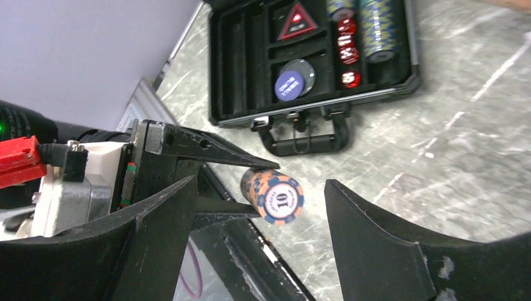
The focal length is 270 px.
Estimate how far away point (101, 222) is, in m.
0.083
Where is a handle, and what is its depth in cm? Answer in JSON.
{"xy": [325, 143], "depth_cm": 38.3}
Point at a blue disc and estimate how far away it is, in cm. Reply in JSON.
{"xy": [290, 81], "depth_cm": 41.9}
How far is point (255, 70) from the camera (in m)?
0.467
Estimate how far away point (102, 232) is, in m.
0.072
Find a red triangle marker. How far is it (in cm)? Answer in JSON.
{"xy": [299, 24], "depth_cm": 42.5}
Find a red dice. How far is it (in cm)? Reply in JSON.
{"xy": [345, 24], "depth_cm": 37.5}
